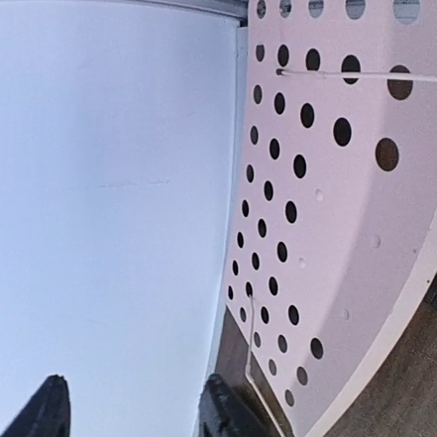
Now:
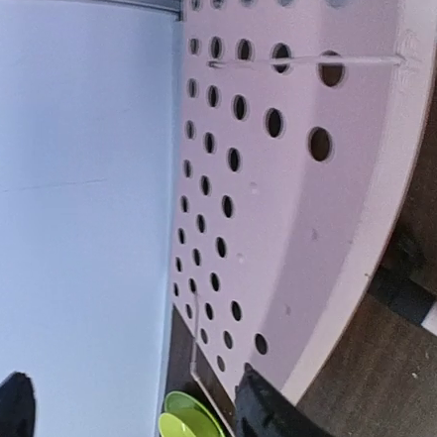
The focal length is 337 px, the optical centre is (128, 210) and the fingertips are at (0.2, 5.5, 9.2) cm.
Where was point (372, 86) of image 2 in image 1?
out of view
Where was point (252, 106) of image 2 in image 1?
[319, 114]
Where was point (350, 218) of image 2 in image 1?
[416, 228]
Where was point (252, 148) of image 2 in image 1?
[318, 155]
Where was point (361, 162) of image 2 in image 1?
[427, 173]
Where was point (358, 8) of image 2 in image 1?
[426, 25]
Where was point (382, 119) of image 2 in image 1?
out of view
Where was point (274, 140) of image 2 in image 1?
[342, 148]
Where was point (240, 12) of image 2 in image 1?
[308, 22]
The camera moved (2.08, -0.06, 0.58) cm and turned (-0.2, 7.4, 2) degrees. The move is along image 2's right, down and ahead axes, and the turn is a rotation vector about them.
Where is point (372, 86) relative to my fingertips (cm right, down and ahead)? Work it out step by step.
Match in image 1: out of view, so can't triangulate
Depth ≈ 12.2 cm
Right of the camera ≈ 11.4 cm
Down from the camera ≈ -5.8 cm
Offset = (right, down, depth) - fingertips = (11.4, -5.8, 12.2) - (0.2, 5.5, 9.2) = (11.2, -11.3, 3.0) cm
Between the fingers? no
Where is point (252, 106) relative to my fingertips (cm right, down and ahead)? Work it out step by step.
Match in image 1: (319, 114)
Lens distortion: too large to triangulate
Depth ≈ 22.0 cm
Right of the camera ≈ 8.7 cm
Down from the camera ≈ -7.4 cm
Offset = (right, down, depth) - fingertips = (8.7, -7.4, 22.0) - (0.2, 5.5, 9.2) = (8.5, -12.9, 12.8) cm
Between the fingers? no
